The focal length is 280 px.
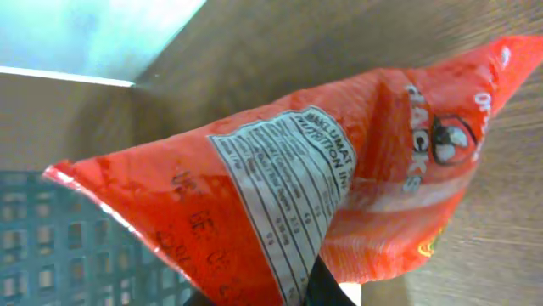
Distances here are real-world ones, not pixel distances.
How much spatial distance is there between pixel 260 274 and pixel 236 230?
11mm

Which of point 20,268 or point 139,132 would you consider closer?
point 20,268

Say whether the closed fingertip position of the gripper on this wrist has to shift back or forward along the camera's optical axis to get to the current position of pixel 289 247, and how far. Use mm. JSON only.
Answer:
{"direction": "back", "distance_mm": 31}

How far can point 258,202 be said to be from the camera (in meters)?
0.064

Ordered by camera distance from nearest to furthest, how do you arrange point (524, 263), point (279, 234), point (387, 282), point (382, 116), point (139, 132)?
point (279, 234) < point (382, 116) < point (524, 263) < point (387, 282) < point (139, 132)

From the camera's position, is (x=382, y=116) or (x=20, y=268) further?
(x=20, y=268)

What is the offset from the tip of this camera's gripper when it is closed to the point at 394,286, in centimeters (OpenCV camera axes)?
(9.1, 6.5, 10.7)

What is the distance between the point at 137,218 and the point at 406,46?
20.4 cm

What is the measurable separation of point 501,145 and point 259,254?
164 mm

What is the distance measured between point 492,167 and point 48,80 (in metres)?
0.795

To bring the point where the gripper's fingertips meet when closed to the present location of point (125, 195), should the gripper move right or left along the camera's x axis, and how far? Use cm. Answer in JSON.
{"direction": "left", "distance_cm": 3.1}

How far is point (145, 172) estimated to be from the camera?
63 mm

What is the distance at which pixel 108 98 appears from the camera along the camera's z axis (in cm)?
68.1

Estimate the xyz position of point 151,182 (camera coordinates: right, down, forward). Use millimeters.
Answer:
(-27, 7, 62)

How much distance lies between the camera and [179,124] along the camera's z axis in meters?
0.499

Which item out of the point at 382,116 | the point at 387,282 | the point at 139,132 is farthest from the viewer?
the point at 139,132

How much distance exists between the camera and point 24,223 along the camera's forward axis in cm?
24.8

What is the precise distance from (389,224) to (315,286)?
48 mm

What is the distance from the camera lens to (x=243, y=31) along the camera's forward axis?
34.5cm

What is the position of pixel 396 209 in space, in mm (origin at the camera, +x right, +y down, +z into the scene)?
(44, 20, 97)

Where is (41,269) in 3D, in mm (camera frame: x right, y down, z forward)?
(-215, 109, 254)

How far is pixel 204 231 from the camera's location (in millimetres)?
61

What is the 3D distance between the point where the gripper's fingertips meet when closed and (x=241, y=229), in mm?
38

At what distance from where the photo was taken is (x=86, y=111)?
65.2 centimetres

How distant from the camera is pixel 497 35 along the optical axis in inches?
6.11

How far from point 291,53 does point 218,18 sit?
0.173 metres

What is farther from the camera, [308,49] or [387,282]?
[308,49]
